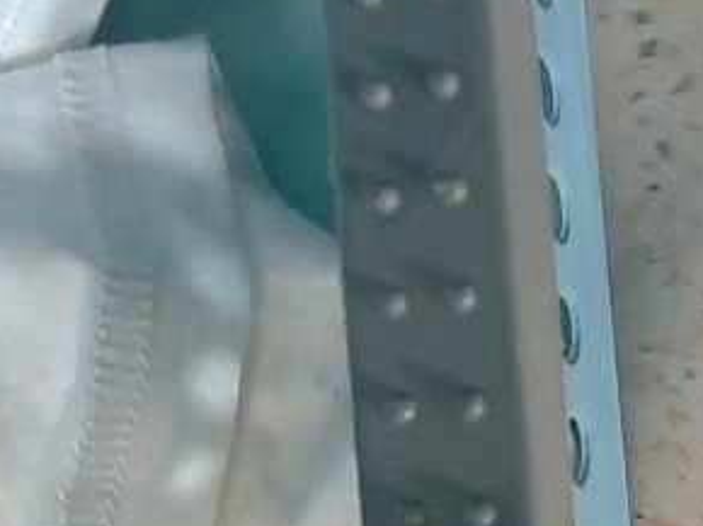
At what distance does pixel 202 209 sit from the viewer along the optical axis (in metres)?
0.146

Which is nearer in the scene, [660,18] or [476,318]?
[476,318]

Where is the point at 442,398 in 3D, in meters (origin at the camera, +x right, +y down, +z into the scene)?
(0.005, 0.008, 0.056)

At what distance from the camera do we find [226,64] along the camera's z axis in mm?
160

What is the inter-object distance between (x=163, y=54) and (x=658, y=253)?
0.261 ft

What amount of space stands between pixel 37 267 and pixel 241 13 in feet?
0.173

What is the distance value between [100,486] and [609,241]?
3.11 inches

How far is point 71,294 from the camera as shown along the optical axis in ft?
0.451

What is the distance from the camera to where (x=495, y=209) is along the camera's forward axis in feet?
0.183

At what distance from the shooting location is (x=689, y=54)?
0.129 metres

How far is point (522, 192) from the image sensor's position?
5.8 centimetres

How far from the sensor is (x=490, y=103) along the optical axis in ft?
0.183

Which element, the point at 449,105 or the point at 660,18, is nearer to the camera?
the point at 449,105

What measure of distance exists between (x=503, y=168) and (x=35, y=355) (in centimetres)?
9.9

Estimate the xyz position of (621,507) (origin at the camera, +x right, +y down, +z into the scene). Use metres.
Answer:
(0.038, 0.034, 0.128)

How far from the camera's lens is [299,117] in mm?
154

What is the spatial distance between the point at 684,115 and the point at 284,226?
0.062m

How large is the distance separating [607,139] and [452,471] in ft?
0.296

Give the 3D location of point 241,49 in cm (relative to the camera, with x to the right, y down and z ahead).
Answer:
(-1.7, -3.5, 15.9)

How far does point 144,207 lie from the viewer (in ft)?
0.475
